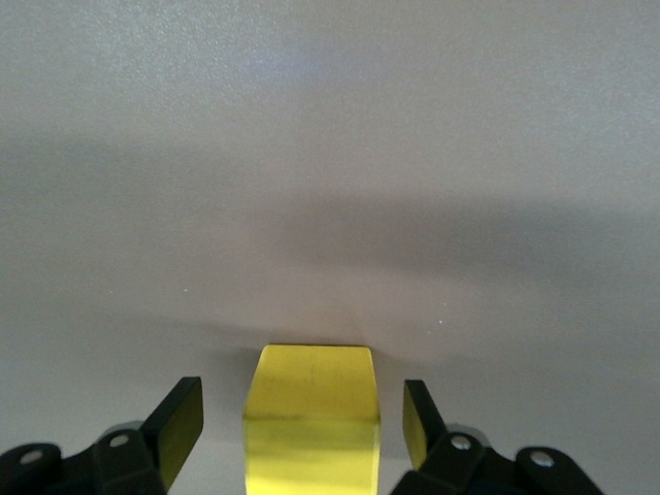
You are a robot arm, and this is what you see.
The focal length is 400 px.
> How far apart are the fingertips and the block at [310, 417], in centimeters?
~2.5 cm
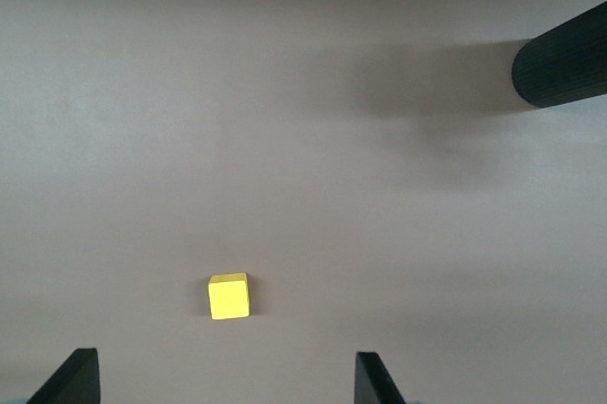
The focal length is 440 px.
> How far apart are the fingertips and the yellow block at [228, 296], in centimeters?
~41.7 cm
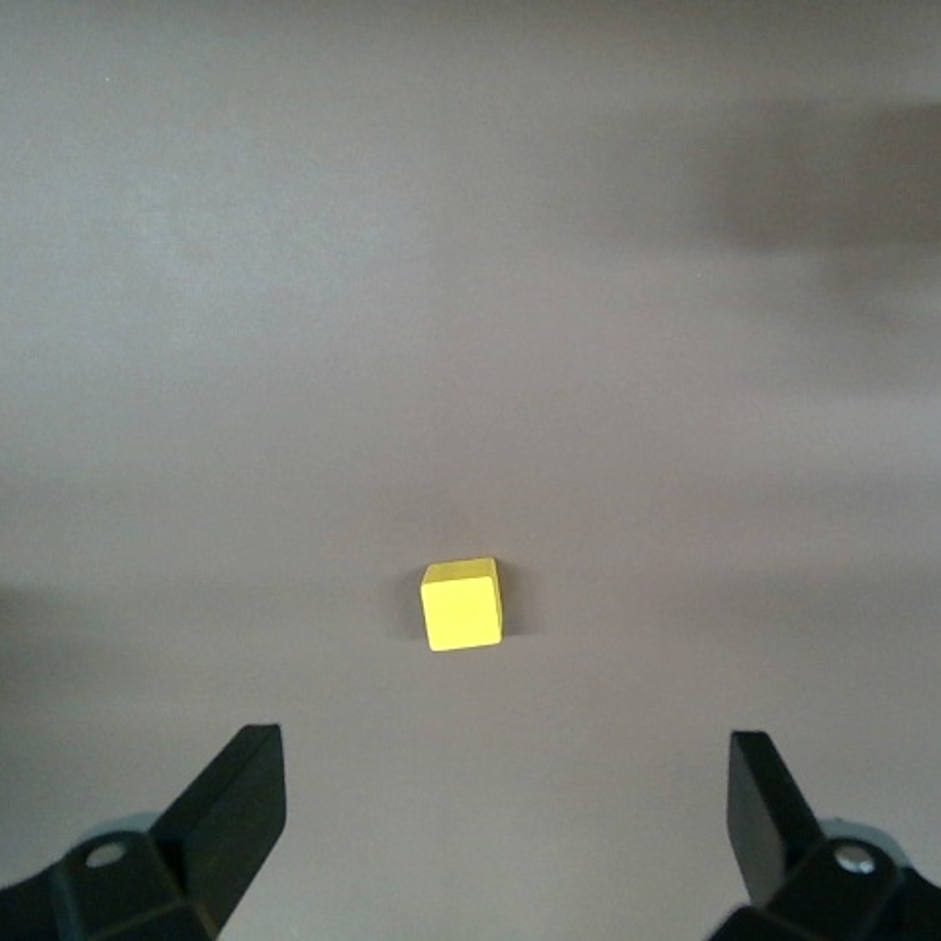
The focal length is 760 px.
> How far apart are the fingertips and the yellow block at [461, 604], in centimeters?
~36.0 cm
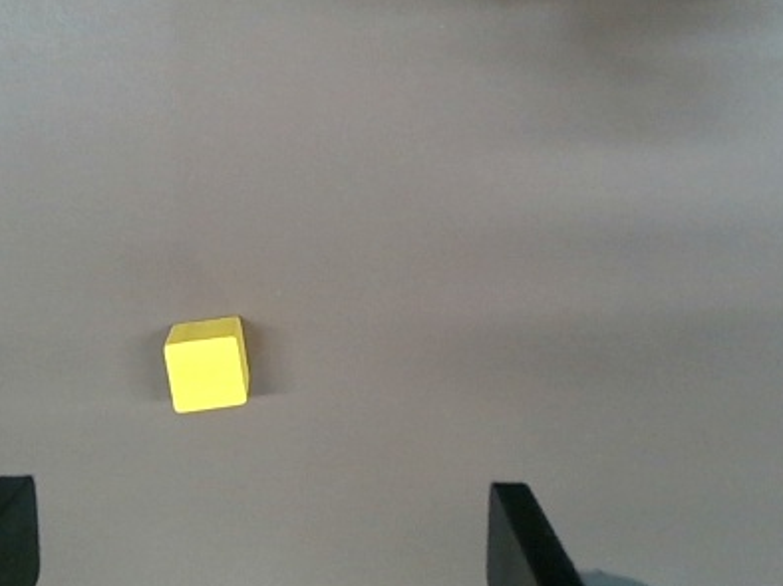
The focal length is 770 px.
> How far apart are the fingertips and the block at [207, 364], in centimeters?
~35.9 cm
